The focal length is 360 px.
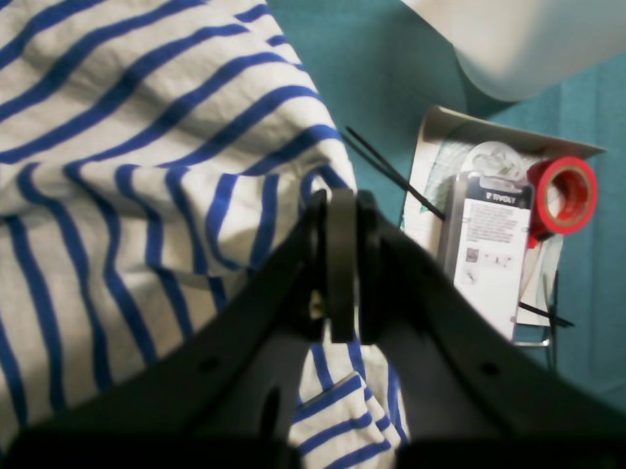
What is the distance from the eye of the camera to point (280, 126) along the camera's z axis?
0.14 m

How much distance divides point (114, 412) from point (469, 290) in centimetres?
17.8

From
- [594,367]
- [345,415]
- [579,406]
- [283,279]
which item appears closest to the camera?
[579,406]

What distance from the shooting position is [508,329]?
7.71 inches

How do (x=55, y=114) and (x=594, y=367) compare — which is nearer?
(x=55, y=114)

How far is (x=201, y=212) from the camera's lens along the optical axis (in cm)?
13.4

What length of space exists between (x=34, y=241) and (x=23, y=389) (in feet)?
0.20

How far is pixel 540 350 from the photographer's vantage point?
8.98 inches

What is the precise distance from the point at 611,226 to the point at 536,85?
131 mm

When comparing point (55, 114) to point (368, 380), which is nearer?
point (55, 114)

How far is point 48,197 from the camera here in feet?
0.49

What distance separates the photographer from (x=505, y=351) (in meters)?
0.06

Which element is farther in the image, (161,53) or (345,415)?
(345,415)

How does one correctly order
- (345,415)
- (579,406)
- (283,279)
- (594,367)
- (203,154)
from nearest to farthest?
(579,406), (283,279), (203,154), (345,415), (594,367)

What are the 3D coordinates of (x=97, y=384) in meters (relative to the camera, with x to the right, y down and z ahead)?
(-0.087, 0.061, 0.154)

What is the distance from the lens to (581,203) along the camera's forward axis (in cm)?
20.8

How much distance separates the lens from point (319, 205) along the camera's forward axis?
0.332 ft

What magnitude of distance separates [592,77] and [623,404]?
0.25 m

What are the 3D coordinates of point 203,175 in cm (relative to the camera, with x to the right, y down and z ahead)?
(-4.0, -2.2, 14.0)

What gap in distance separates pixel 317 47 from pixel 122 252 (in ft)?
0.42

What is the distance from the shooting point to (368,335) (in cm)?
9.6

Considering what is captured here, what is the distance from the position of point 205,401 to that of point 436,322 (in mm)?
41

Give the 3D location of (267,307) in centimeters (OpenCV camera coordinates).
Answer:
(-0.9, 1.5, 7.3)
